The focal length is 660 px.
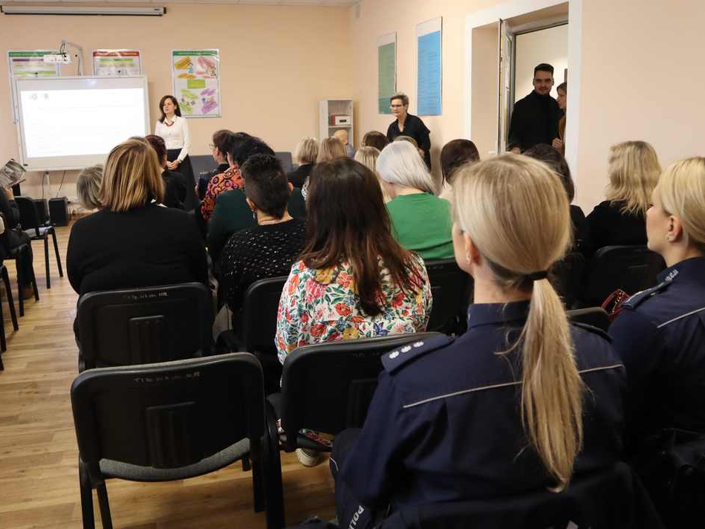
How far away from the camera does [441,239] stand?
8.82ft

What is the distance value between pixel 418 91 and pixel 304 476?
223 inches

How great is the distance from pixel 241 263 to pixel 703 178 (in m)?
1.48

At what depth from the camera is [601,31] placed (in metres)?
4.28

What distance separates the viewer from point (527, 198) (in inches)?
39.5

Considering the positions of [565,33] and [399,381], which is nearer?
[399,381]

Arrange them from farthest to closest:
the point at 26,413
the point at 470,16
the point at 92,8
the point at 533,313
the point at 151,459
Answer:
the point at 92,8 > the point at 470,16 > the point at 26,413 > the point at 151,459 > the point at 533,313

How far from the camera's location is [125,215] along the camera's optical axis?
8.17 ft

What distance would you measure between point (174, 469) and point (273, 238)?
92 cm

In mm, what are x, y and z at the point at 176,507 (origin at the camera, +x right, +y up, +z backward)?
(-600, -825, -2250)

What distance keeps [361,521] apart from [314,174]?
1.07m

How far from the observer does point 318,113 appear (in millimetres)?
9563

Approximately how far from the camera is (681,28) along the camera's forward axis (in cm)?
367

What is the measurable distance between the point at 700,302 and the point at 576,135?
3.43m

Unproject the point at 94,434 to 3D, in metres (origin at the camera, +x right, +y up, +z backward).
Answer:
(-0.63, -0.41, -1.61)

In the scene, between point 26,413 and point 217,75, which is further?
point 217,75

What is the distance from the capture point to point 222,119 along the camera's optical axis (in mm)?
9196

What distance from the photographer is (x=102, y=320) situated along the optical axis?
2.26 metres

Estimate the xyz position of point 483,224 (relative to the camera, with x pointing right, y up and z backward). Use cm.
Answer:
(20, 6, -102)

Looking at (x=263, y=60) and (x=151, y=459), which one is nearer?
(x=151, y=459)

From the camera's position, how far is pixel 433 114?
7.05 metres

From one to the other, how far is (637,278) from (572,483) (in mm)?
2055

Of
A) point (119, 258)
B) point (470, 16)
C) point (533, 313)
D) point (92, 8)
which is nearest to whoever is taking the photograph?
point (533, 313)
